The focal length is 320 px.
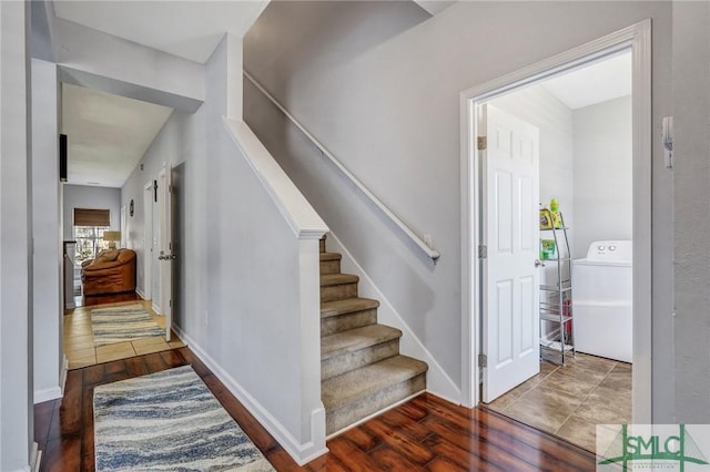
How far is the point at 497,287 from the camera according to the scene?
2229mm

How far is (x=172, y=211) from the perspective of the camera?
12.0 feet

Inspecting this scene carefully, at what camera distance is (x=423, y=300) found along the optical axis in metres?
2.37

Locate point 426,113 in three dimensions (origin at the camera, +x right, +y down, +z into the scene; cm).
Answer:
(51, -87, 231)

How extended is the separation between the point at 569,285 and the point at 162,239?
446 cm

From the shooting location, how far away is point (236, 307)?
7.39ft

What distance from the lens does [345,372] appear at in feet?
7.14

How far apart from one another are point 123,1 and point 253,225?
169cm

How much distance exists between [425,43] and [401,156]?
0.79 meters

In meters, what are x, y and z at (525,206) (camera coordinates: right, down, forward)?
(1.33, -0.23, 2.52)

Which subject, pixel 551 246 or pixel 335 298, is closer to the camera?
pixel 335 298

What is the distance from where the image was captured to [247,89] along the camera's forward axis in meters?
4.45

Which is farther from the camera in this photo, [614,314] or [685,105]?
[614,314]

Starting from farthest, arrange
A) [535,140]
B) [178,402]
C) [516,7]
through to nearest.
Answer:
[535,140]
[178,402]
[516,7]

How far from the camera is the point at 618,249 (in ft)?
11.0

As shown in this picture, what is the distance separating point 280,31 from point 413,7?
2.19 m

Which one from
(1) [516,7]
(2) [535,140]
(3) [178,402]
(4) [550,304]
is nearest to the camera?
(1) [516,7]

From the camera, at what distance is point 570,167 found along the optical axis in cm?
378

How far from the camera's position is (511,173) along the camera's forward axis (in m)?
2.39

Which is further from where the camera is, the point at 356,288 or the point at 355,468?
the point at 356,288

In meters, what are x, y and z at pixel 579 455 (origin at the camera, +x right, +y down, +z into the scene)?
(1.15, 1.12, 1.66)

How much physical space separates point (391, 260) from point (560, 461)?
1.53 m

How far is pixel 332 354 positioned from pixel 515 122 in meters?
2.11
